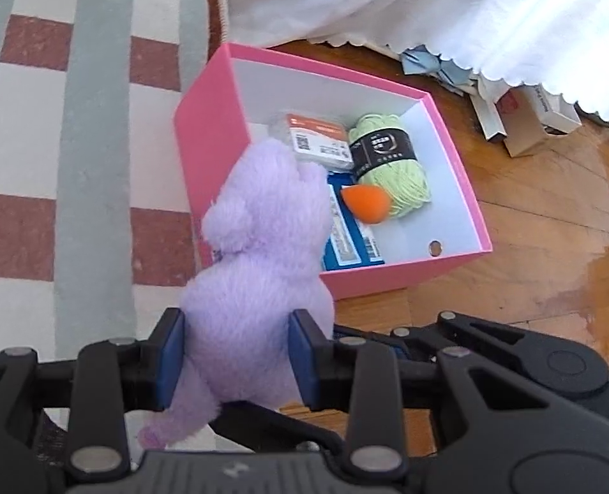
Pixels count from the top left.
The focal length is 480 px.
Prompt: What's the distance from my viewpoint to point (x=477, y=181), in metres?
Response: ~0.756 m

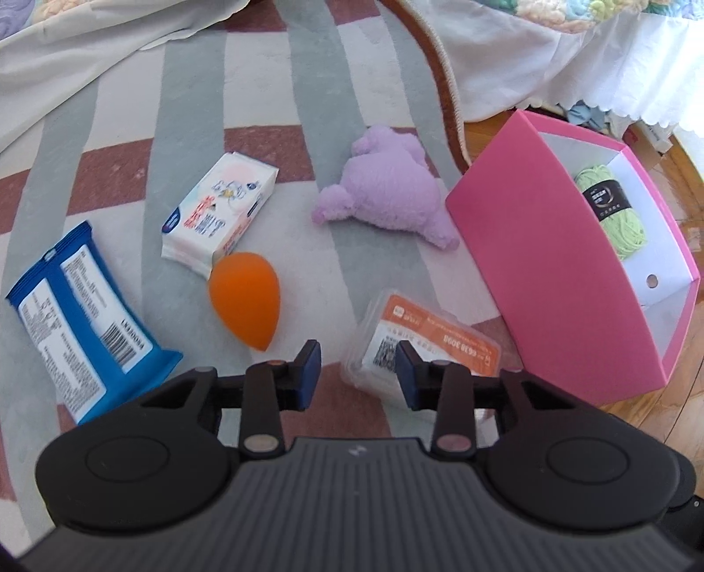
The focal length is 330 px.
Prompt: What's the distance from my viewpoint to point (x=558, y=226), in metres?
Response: ~0.178 m

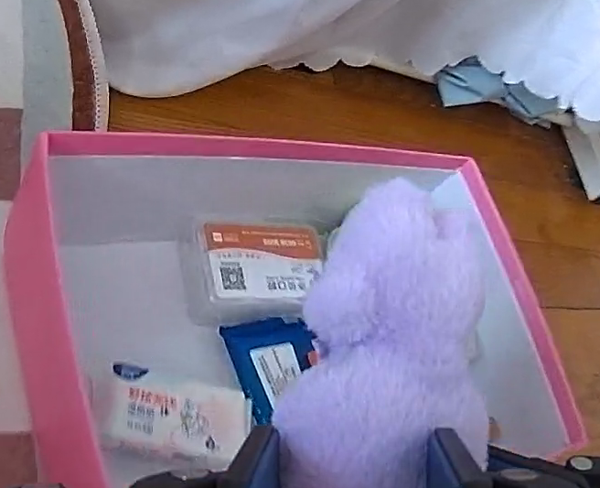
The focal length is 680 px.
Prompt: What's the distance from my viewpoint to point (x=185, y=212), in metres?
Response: ~0.394 m

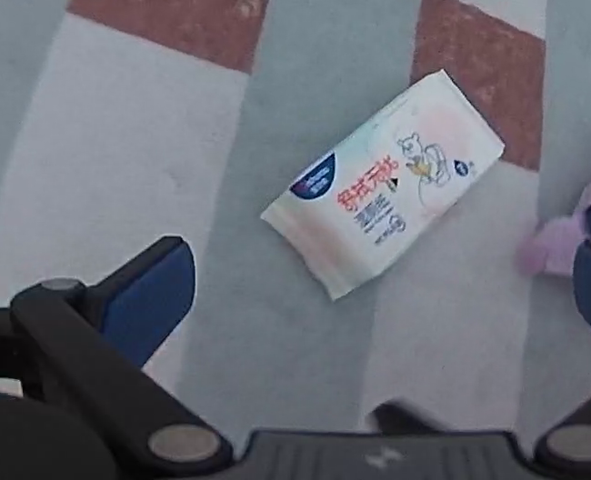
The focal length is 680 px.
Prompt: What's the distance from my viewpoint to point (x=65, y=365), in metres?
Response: ~0.081 m

